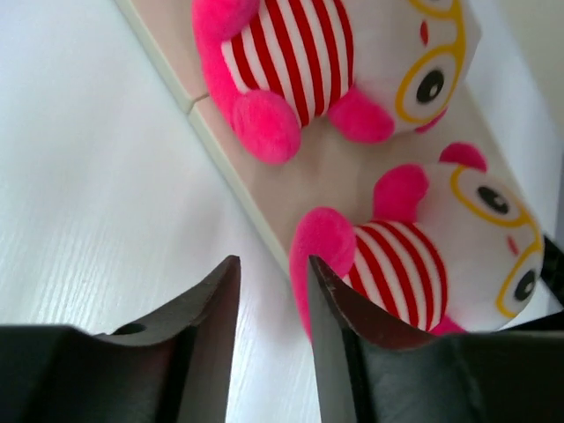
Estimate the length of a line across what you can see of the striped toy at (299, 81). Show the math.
True span ≈ 16.4 cm
Endpoints: (206, 81), (460, 81)
Apparent span = 460 - 206 = 254 px
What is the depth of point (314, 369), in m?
0.263
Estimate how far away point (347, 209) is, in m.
0.263
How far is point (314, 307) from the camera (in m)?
0.121
